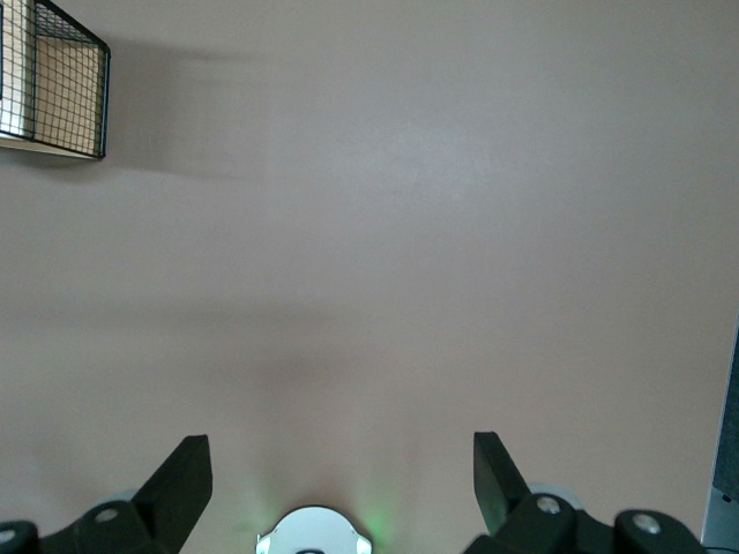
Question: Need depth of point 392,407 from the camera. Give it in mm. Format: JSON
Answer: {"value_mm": 715}

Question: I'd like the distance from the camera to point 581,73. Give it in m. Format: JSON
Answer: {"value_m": 0.658}

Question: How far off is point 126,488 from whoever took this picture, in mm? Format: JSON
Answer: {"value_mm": 715}

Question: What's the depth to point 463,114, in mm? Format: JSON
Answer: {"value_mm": 660}

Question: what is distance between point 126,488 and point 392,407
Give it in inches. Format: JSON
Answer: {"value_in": 17.7}

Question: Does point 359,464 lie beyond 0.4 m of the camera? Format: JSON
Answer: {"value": true}

